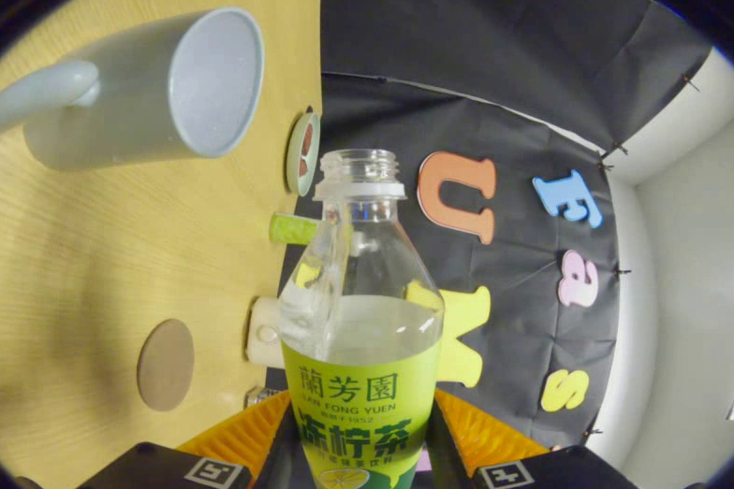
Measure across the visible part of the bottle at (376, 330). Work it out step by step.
Real span ≈ 5.5 cm
Edges: (280, 330), (441, 330)
Span in the image = 441 − 280 = 161 px
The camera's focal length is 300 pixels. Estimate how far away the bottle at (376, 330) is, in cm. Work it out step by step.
Distance from the camera = focal length × real span / span in the image = 300 × 5.5 / 161 = 10.2 cm
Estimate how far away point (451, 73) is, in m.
0.780
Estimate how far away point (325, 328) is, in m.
0.092
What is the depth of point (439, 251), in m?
0.851
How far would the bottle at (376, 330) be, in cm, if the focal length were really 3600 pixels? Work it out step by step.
Distance from the camera = focal length × real span / span in the image = 3600 × 5.5 / 161 = 123.0 cm
